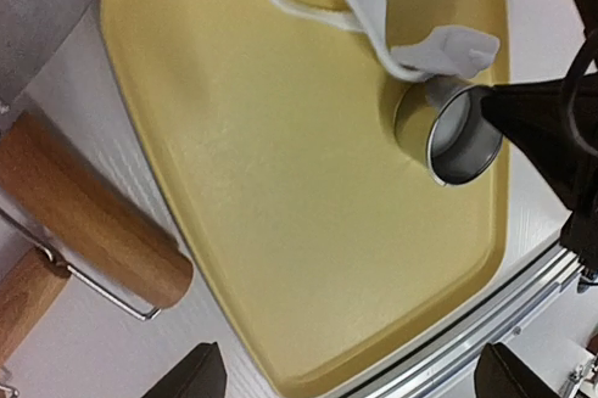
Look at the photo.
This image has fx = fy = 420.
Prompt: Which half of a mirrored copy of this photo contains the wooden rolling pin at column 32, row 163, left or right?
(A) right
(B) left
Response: A

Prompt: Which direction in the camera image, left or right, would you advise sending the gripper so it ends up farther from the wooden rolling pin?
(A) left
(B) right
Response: B

